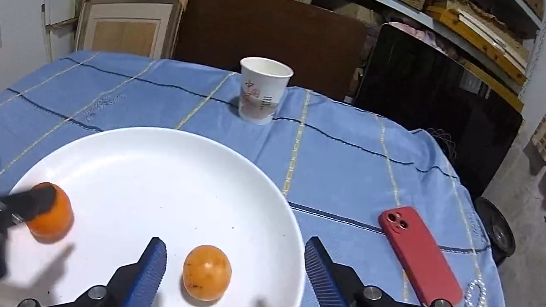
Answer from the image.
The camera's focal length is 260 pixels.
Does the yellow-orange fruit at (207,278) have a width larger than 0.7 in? yes
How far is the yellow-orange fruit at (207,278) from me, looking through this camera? 15.2 cm, roughly.
